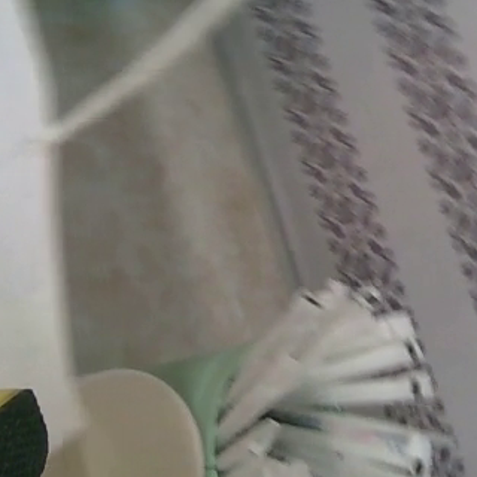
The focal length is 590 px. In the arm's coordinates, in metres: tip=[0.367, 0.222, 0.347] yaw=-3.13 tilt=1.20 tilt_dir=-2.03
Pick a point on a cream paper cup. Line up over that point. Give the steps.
Cream paper cup: at (124, 461)
Where the gripper would land: left of the image
Gap right in the image: about 0.103 m
Gap up in the image: about 0.017 m
Image right, in the arm's axes = (cos(yaw), sin(yaw)) = (cos(-3.13), sin(-3.13)) = (-1.000, -0.012)
Image up, in the arm's axes = (-sin(yaw), cos(yaw)) = (0.012, -1.000)
Move = gap right * image right + gap up * image up = 0.103 * (-1.000, -0.012) + 0.017 * (0.012, -1.000) = (-0.103, -0.018) m
New position = tip + move = (0.367, 0.222) + (-0.103, -0.018) = (0.264, 0.204) m
Length of the move = sqrt((-0.103)^2 + (-0.018)^2) = 0.105 m
Lined up before moving (within 0.02 m)? 0.105 >= 0.02, so no
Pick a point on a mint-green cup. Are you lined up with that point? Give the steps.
Mint-green cup: at (213, 419)
Where the gripper would land: left of the image
Gap right in the image: about 0.126 m
Gap up in the image: about 0.037 m
Image right, in the arm's axes = (cos(yaw), sin(yaw)) = (cos(-3.13), sin(-3.13)) = (-1.000, -0.012)
Image up, in the arm's axes = (-sin(yaw), cos(yaw)) = (0.012, -1.000)
Move = gap right * image right + gap up * image up = 0.126 * (-1.000, -0.012) + 0.037 * (0.012, -1.000) = (-0.126, -0.039) m
New position = tip + move = (0.367, 0.222) + (-0.126, -0.039) = (0.241, 0.183) m
Length of the move = sqrt((-0.126)^2 + (-0.039)^2) = 0.132 m
Lined up (within 0.02 m)? 0.132 >= 0.02, so no
